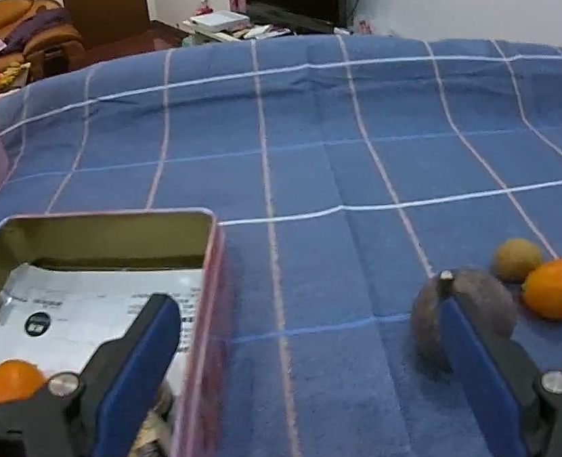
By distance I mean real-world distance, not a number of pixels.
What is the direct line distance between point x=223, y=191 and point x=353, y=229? 0.103 meters
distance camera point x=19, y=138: 0.390 meters
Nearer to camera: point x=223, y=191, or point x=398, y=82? point x=223, y=191
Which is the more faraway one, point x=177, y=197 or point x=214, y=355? point x=177, y=197
